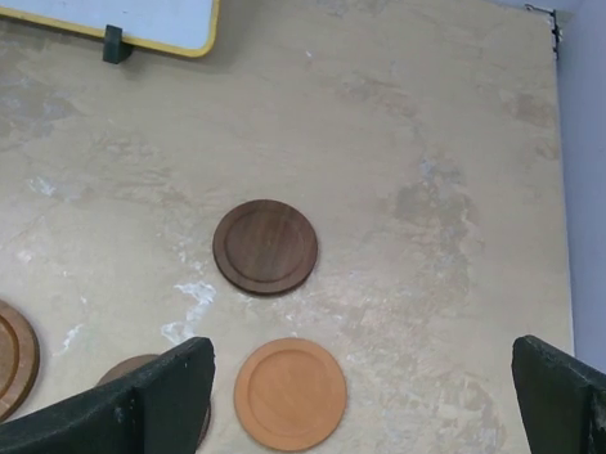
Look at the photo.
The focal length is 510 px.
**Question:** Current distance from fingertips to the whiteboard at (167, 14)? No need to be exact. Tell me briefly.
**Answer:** Looks like 0.44m.

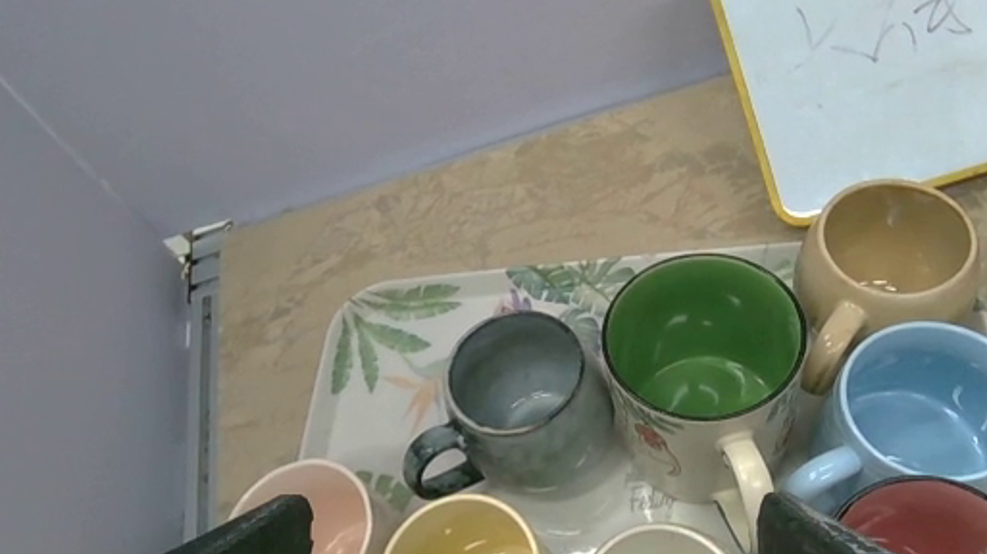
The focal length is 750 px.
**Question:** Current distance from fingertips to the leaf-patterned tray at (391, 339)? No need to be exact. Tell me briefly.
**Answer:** Looks like 0.43m.

